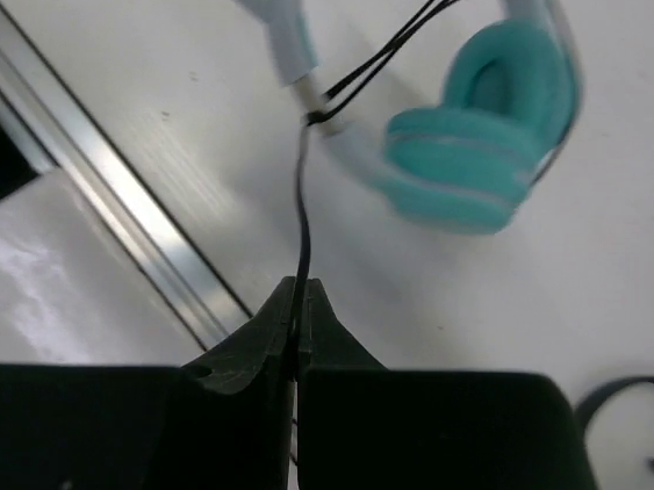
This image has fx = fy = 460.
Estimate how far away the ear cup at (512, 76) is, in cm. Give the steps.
True size ~ 7.6 cm
Edge pixels: (461, 49), (574, 110)
Apparent size = sqrt((574 - 461)**2 + (110 - 49)**2) = 128 px
Depth = focal length * true size / apparent size = 460 * 7.6 / 128 = 27.3 cm
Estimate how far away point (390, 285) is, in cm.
36.6
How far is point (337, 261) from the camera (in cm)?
36.3
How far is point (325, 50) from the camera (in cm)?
40.2
